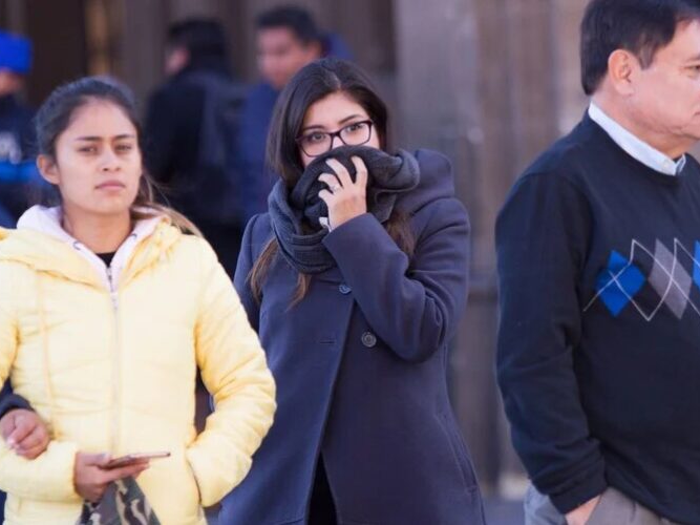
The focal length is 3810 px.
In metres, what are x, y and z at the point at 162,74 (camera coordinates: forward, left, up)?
(19.86, 0.98, 0.98)

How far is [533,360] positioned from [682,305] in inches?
14.6

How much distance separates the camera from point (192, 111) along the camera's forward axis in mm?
16707

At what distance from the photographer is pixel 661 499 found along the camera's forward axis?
831cm

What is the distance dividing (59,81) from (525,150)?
5.98 m

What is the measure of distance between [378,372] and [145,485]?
3.03 feet

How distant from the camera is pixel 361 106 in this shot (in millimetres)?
9062

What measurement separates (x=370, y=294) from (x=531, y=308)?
0.50 metres

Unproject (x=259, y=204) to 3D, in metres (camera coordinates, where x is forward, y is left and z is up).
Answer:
(16.24, 0.38, 0.25)

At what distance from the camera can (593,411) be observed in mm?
8365

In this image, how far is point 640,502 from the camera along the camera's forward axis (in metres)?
8.27

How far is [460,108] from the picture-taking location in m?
16.6

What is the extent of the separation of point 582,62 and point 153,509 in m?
1.61

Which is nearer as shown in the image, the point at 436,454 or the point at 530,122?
the point at 436,454

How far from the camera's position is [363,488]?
28.6ft

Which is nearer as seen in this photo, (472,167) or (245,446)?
(245,446)

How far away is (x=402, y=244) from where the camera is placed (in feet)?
29.4

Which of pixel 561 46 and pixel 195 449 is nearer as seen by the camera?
pixel 195 449

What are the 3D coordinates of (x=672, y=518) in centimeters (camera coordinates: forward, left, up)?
(828, -70, -55)

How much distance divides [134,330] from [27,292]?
24 centimetres

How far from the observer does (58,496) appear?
790 centimetres
